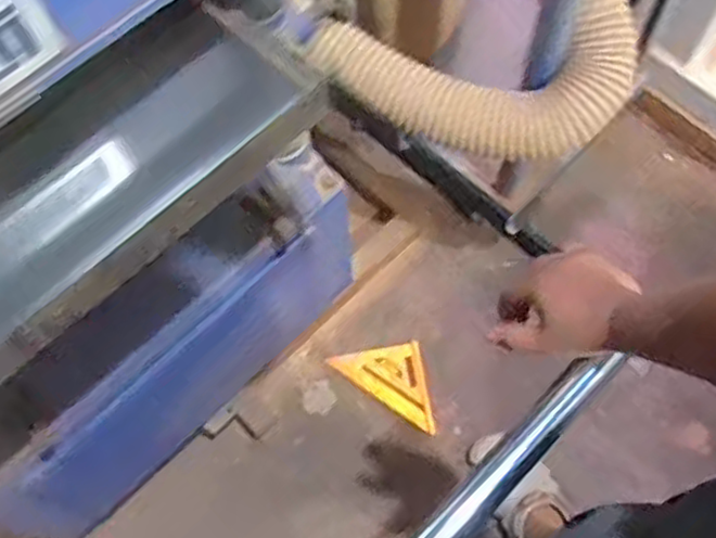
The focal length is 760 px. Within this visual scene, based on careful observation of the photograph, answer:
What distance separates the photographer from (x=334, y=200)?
4.059 ft

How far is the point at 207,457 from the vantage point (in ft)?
4.61

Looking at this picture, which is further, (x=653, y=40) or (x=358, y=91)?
(x=653, y=40)

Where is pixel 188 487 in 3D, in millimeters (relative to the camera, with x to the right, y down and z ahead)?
(-313, 403, 1393)

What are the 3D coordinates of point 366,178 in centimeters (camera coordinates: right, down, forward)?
(1.7, -19.0, 158.7)

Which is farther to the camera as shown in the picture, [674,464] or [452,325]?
[452,325]

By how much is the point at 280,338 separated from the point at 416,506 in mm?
391

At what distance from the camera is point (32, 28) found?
2.228ft

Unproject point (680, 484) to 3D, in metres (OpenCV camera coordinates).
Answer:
(0.584, 0.389, 1.368)

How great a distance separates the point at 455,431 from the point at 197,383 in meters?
0.48

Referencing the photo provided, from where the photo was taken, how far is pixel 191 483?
1394 mm

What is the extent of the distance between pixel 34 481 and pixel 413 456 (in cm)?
64.8

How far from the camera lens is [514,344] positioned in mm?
671

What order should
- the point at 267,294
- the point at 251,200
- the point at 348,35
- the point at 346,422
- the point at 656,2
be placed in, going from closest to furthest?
the point at 251,200 < the point at 348,35 < the point at 267,294 < the point at 346,422 < the point at 656,2

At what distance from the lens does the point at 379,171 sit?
156.2cm

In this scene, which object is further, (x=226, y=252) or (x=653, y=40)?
(x=653, y=40)

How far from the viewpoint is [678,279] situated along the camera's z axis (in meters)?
1.51

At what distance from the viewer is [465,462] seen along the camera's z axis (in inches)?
53.53

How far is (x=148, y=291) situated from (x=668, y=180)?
1.15m

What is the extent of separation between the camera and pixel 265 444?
55.82 inches

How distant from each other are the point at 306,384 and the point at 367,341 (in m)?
0.18

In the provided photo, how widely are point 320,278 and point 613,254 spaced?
2.077 ft

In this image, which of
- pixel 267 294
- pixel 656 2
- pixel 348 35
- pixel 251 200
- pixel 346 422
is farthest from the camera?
pixel 656 2
